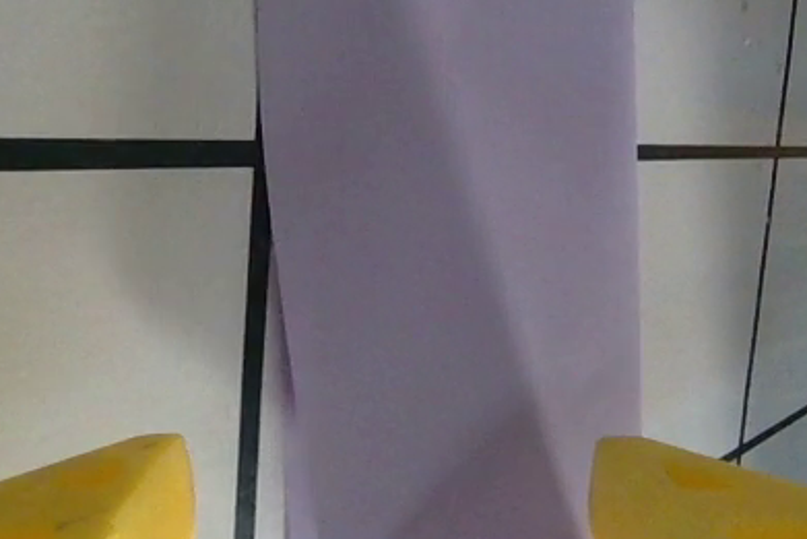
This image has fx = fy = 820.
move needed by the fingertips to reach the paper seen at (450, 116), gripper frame 0.5 in right, 0.6 in up, 2.8 in forward
